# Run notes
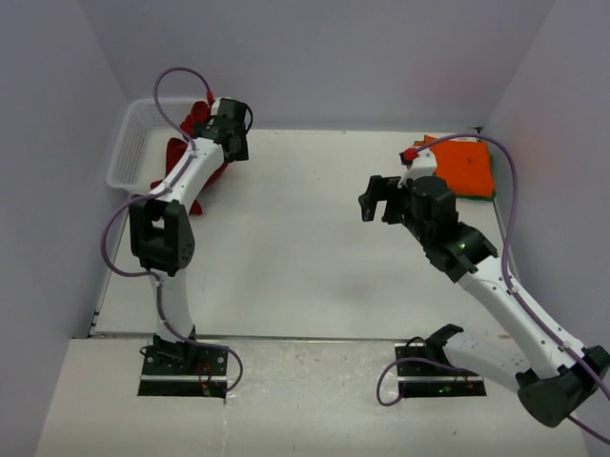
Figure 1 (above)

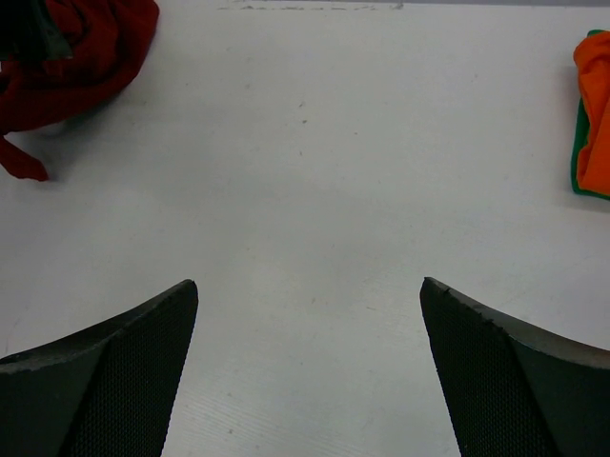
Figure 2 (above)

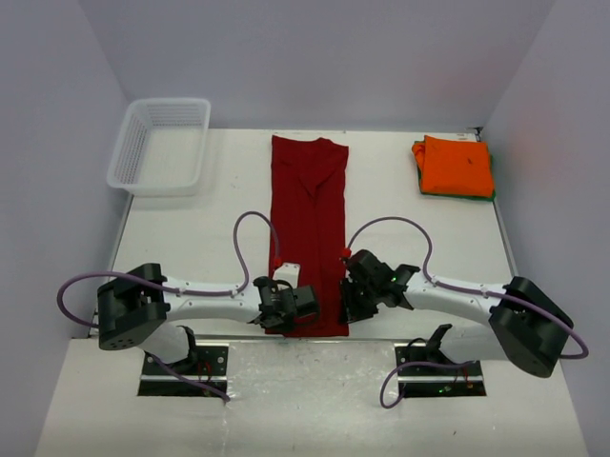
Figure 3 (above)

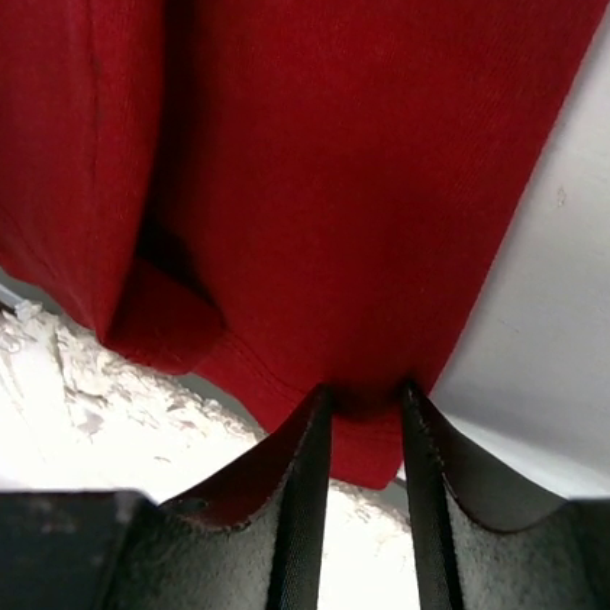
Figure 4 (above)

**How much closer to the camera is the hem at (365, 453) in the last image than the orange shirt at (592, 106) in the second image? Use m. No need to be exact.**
0.22 meters

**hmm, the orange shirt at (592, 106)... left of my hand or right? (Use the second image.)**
right

